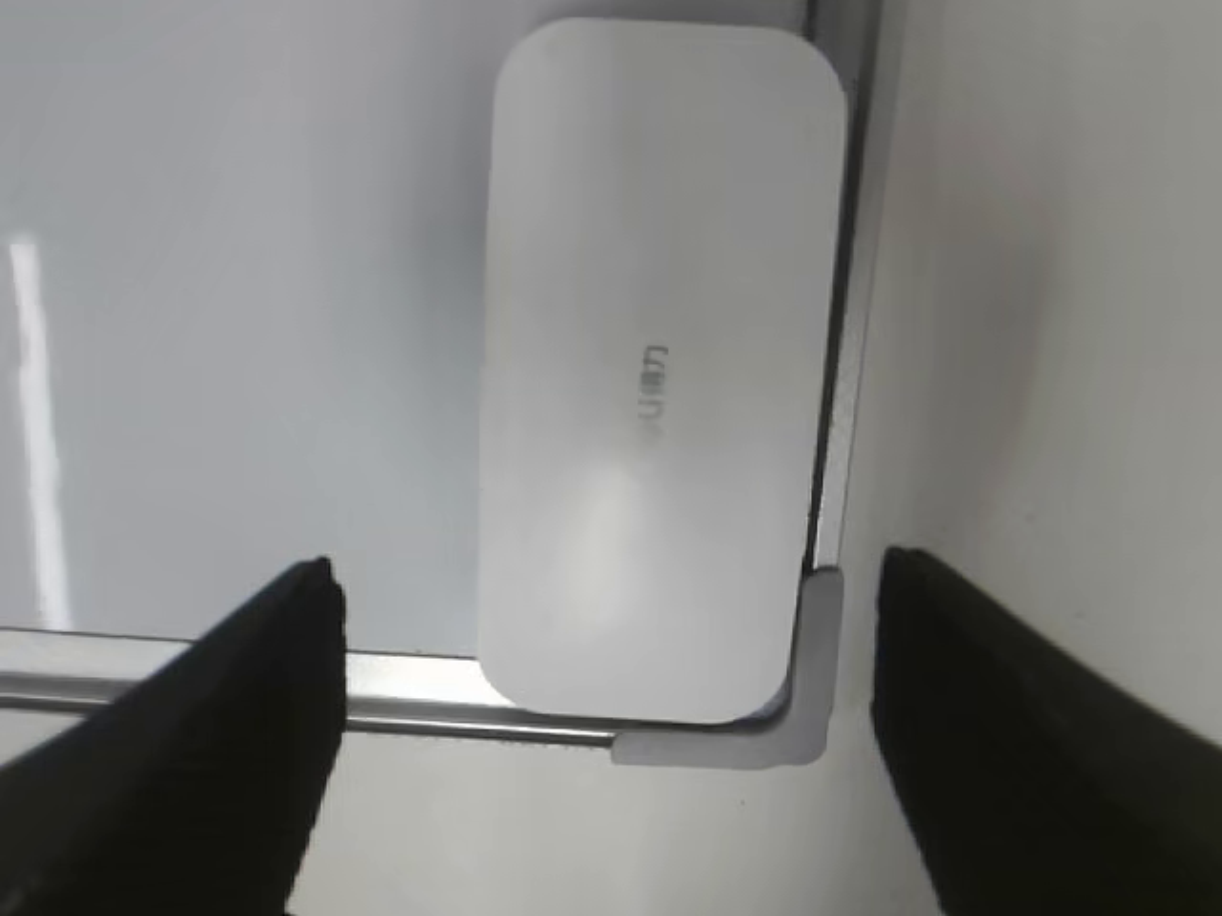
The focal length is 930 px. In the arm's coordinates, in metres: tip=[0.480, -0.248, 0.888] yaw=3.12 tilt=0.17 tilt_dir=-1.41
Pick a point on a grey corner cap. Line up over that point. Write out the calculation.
Grey corner cap: pixel (787, 739)
Spot straight below the gripper: (610, 459)
Gap right in the picture ≈ 0.041 m
Gap up in the picture ≈ -0.070 m
Picture right, in the arm's axes = (cos(yaw), sin(yaw)) = (cos(3.12), sin(3.12)) = (-1.000, 0.022)
Picture up, in the arm's axes = (-sin(yaw), cos(yaw)) = (-0.022, -1.000)
Move = gap right × picture right + gap up × picture up = 0.041 × (-1.000, 0.022) + (-0.070) × (-0.022, -1.000) = (-0.039, 0.071) m
New position = tip + move = (0.480, -0.248) + (-0.039, 0.071) = (0.441, -0.177) m
Distance to move = √((-0.039)² + 0.071²) = 0.081 m
Lined up before the move (within 0.02 m)? 0.081 ≥ 0.02, so no
